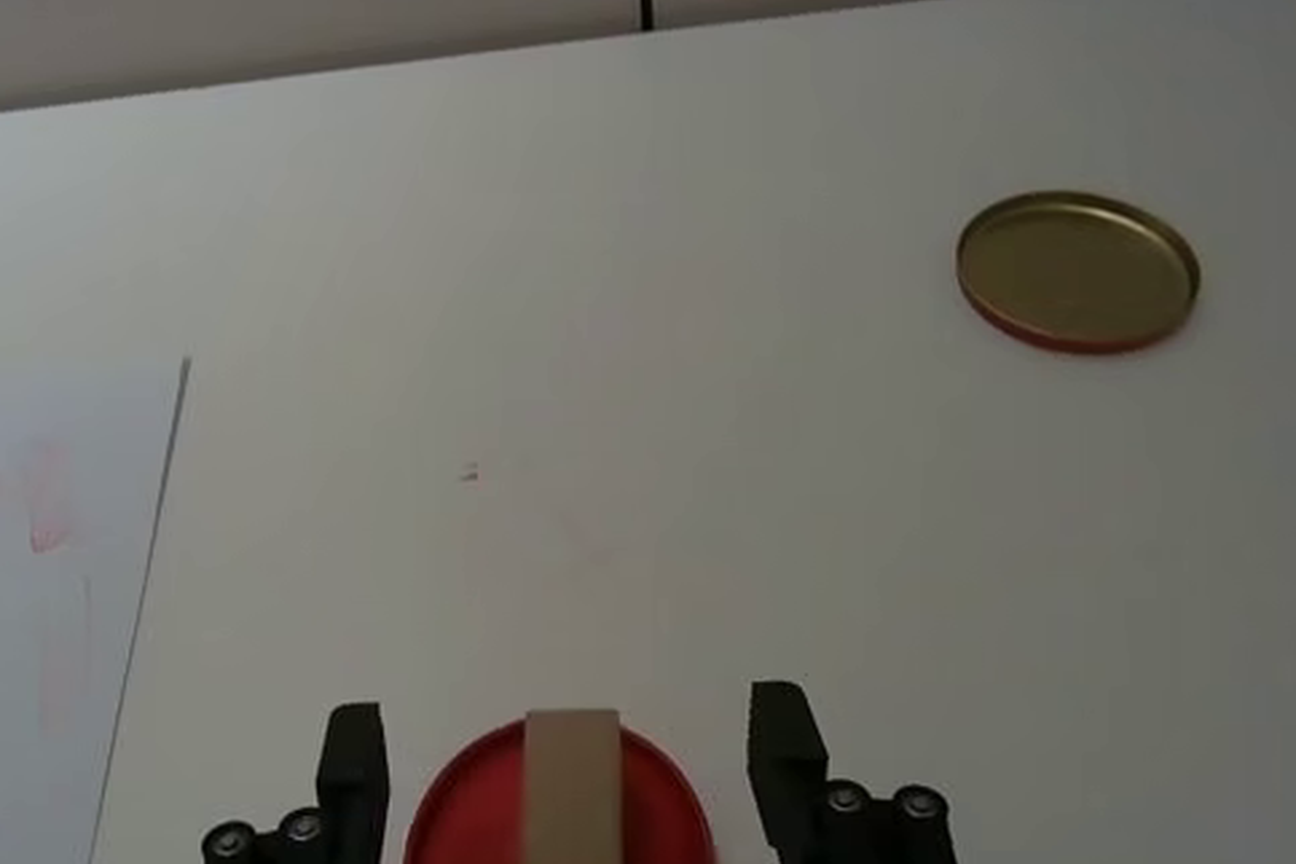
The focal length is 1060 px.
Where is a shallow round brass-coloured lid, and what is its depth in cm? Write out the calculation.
Pixel: (1077, 272)
Opposite edges: (956, 272), (1198, 272)
Span in pixels = 1198 - 956 = 242 px
Physical span: about 6.6 cm
Distance = focal length * physical span / span in pixels = 1060 * 6.6 / 242 = 28.9 cm
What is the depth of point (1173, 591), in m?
0.25
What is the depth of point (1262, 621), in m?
0.24
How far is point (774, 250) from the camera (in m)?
0.33
